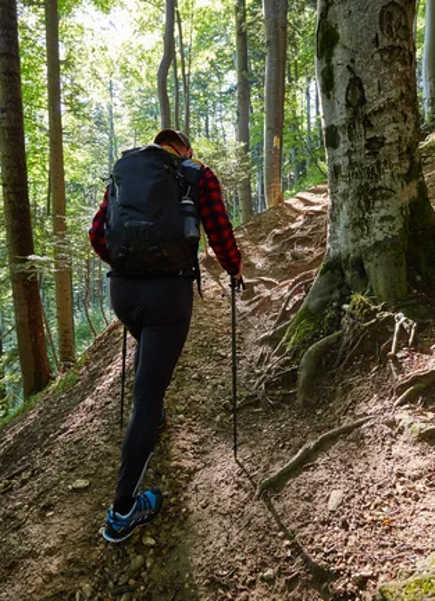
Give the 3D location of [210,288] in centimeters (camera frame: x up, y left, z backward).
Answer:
(21, 12, -632)

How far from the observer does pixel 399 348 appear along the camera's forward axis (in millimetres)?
2820

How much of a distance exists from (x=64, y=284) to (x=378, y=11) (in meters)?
5.98

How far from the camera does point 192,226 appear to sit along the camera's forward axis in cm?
239

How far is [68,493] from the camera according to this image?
302 cm

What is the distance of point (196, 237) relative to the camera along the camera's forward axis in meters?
2.39

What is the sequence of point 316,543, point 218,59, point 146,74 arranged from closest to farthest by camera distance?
point 316,543
point 146,74
point 218,59

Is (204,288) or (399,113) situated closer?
(399,113)

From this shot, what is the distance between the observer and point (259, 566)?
2138 mm

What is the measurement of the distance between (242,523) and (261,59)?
27307mm

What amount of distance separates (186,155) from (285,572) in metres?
2.49

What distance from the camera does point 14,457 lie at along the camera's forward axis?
4.18 m

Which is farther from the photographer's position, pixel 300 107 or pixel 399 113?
pixel 300 107

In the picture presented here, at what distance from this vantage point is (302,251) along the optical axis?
248 inches

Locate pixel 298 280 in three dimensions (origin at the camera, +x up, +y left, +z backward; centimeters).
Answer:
(26, -95, -487)

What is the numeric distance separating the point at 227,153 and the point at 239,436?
22.9 feet

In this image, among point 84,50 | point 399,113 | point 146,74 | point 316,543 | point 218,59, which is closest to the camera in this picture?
point 316,543

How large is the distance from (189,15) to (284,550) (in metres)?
18.7

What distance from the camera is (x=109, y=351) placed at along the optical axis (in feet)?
17.6

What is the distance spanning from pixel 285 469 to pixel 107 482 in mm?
1329

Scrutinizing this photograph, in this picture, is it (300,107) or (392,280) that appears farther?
(300,107)

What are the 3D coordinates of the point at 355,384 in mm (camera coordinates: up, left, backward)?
(-561, -935, -2899)

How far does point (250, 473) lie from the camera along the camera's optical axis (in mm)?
2760
